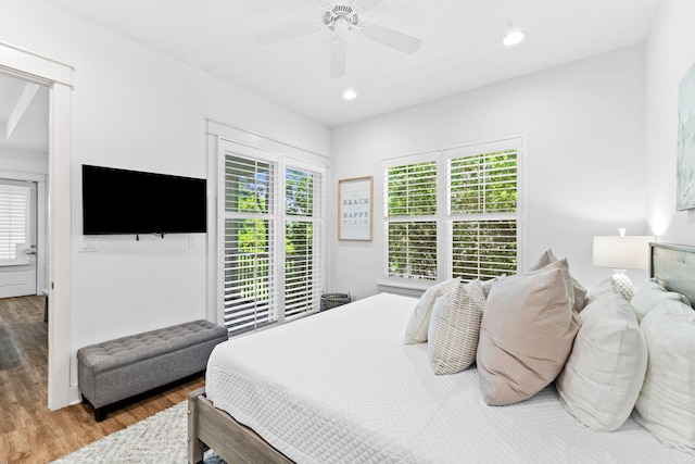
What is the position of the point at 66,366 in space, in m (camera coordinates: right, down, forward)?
(-1.97, 0.95, 2.22)

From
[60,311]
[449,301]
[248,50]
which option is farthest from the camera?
[248,50]

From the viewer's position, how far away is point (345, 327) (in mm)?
2041

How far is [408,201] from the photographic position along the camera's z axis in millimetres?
3797

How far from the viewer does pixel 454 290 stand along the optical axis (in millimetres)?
1513

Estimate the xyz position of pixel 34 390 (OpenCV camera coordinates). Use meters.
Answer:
(-2.41, 1.22, 2.43)

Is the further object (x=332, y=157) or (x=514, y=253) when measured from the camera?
(x=332, y=157)

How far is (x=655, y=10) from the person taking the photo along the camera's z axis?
2.18 metres

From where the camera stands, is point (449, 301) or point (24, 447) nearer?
point (449, 301)

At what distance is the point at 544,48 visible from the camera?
8.57 feet

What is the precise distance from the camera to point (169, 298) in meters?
2.80

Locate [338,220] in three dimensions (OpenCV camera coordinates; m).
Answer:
(-0.13, -0.17, 4.43)

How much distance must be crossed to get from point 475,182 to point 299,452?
9.73 feet

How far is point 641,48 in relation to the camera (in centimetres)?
254

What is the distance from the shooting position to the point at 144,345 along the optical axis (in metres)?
2.36

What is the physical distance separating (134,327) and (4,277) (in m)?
4.98

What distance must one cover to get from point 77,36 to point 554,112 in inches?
154

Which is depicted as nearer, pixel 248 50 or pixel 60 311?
pixel 60 311

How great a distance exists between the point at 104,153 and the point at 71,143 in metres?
0.20

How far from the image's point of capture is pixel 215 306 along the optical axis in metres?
3.14

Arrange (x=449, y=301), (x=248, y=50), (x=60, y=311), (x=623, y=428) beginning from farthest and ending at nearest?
(x=248, y=50) > (x=60, y=311) > (x=449, y=301) > (x=623, y=428)

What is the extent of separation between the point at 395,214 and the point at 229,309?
2.17m

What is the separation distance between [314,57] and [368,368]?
8.36 ft
